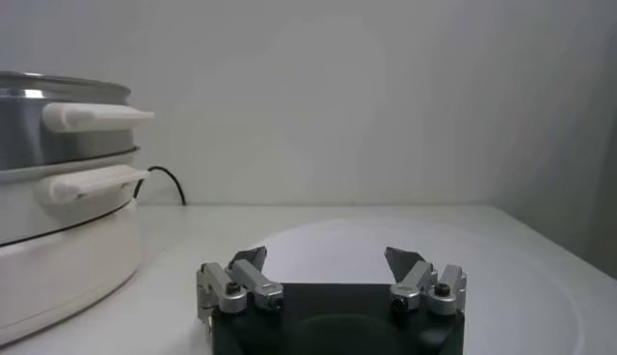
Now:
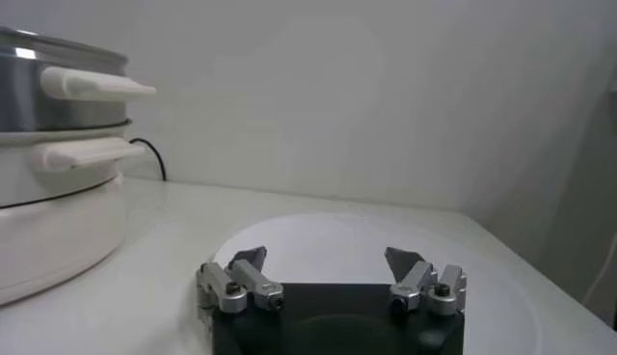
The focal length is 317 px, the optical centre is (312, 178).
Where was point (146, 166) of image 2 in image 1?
[165, 193]
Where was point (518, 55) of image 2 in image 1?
[526, 34]
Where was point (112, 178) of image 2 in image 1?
[124, 205]
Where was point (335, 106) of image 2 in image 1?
[342, 112]
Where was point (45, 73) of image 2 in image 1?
[46, 109]
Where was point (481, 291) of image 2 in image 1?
[513, 286]
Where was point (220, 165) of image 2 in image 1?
[235, 184]
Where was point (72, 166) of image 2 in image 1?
[79, 195]
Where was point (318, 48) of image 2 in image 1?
[318, 57]
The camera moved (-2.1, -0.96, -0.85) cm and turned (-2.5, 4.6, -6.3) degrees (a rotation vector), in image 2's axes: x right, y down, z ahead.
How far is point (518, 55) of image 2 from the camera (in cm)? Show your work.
Same point in image 1: (526, 34)
Lens distortion: small
Corrected for the turn = (526, 34) rotated by (2.5, -4.6, 6.3) degrees = (509, 47)
Parallax in x = 509 - 518 = -9 px, too small to triangulate
Estimated depth ≈ 57.7 cm
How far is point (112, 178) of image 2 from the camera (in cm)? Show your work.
Same point in image 1: (124, 205)
Lens distortion: small
Corrected for the turn = (124, 205) rotated by (2.5, -4.6, 6.3) degrees = (87, 169)
Parallax in x = 87 - 112 = -25 px
Pixels from centre = 87 - 312 = -225 px
Depth = (focal length × move right - pixels from centre × move ahead) / parallax = (317 × (-2.1) - (-225) × (-0.85)) / (-25) = (-665.7 - 191.25) / (-25) = -856.95 / (-25) = 34.3 cm
